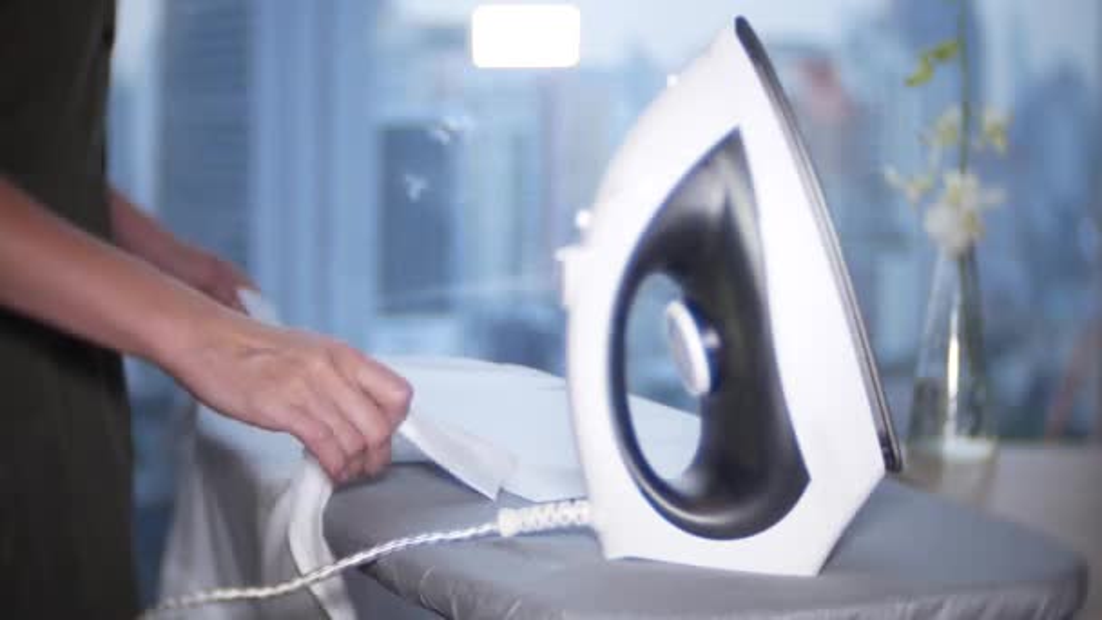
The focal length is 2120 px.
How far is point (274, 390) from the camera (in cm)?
96.0
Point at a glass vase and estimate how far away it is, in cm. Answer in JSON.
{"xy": [952, 388], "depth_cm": 174.4}
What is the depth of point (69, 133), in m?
1.099
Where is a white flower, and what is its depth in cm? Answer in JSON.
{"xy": [959, 213], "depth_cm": 173.3}
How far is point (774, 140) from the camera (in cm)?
93.6
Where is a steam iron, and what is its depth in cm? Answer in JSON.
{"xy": [724, 334], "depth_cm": 96.0}
